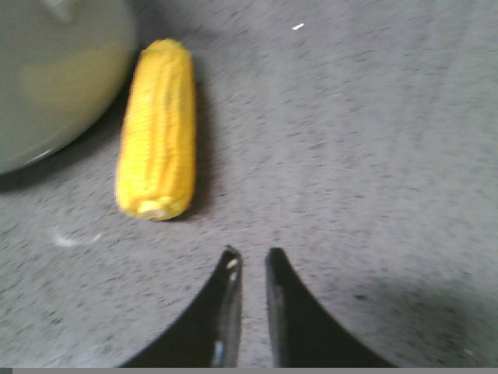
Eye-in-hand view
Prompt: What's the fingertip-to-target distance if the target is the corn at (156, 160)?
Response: My estimate: 14.3 centimetres.

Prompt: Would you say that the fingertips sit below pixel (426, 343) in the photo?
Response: No.

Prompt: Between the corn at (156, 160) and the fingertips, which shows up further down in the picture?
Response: The fingertips are further down in the picture.

